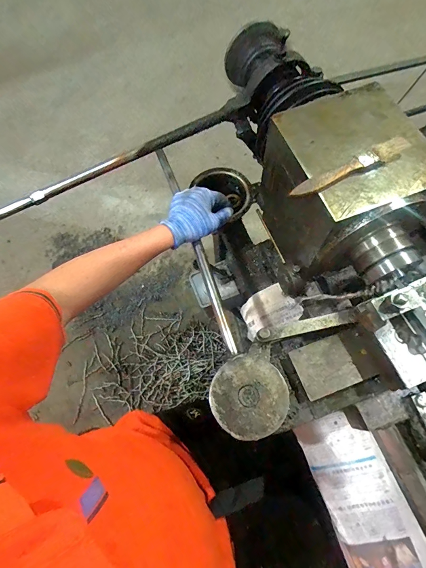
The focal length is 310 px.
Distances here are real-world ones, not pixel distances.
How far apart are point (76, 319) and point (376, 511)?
4.078 feet

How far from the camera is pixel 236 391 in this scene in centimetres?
40.0

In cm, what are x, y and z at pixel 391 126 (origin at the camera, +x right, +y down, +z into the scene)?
(21.9, -19.4, 38.0)

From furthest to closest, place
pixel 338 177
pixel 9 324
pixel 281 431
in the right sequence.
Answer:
pixel 281 431 → pixel 338 177 → pixel 9 324

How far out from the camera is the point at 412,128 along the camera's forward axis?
37.9 centimetres

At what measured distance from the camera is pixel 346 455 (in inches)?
19.45

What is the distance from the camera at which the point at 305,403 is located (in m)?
0.41

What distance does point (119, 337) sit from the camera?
4.376ft

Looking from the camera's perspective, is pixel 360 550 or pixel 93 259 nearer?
pixel 93 259

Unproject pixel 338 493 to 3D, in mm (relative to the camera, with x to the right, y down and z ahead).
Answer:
(199, 334, 491)

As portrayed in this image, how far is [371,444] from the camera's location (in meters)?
0.48

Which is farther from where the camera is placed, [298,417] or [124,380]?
[124,380]

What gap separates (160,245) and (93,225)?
122.5cm

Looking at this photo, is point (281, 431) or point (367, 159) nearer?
point (367, 159)

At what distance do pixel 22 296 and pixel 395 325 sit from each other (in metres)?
0.45

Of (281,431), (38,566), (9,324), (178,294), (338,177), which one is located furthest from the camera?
(178,294)

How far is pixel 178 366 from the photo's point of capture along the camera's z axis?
125.1cm

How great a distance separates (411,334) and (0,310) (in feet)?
1.52

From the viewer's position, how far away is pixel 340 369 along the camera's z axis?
414 mm

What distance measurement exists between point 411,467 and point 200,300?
45.2 centimetres

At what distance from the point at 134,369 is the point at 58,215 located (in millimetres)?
804

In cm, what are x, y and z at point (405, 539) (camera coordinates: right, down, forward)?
(27.9, 36.9, 44.6)

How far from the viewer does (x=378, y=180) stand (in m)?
0.35
